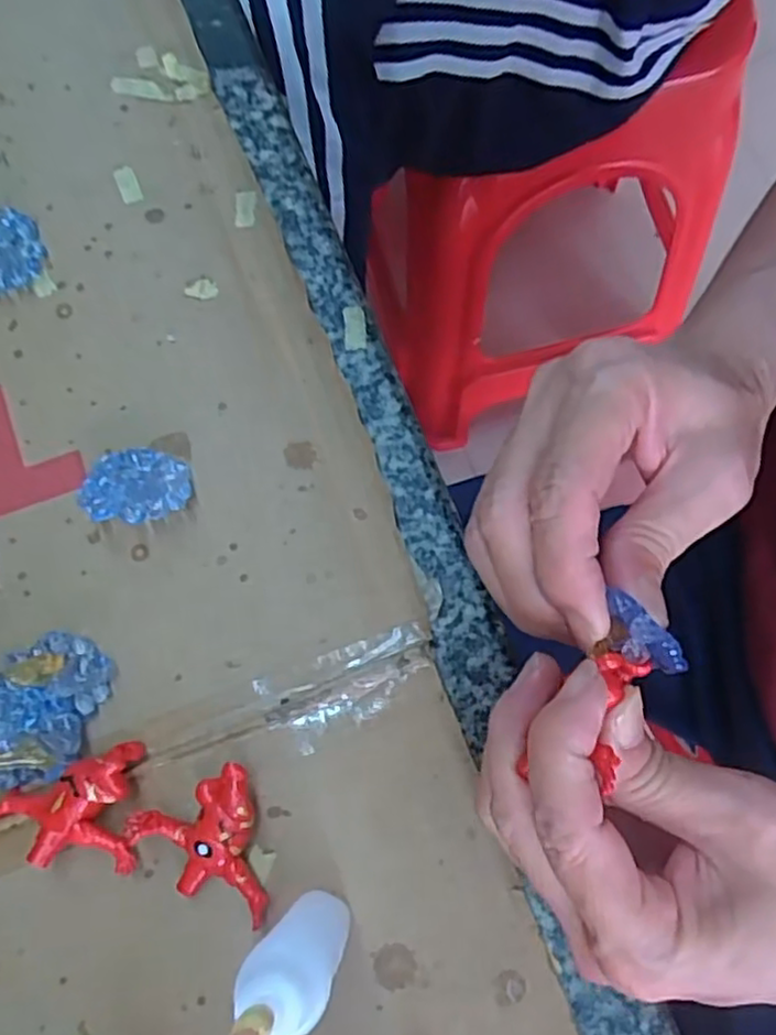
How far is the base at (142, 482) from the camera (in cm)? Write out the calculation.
Opposite edges: (78, 492), (193, 492)
Real size ~ 4.0 cm
Size in the image = 193 - 78 = 115 px
Focal length ~ 750 px
Distance = focal length * real size / size in the image = 750 * 4.0 / 115 = 26.1 cm
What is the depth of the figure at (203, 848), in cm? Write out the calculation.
Opposite edges: (128, 818), (263, 925)
Real size ~ 5.3 cm
Size in the image = sqrt((263 - 128)**2 + (925 - 818)**2) = 172 px
Distance = focal length * real size / size in the image = 750 * 5.3 / 172 = 23.1 cm
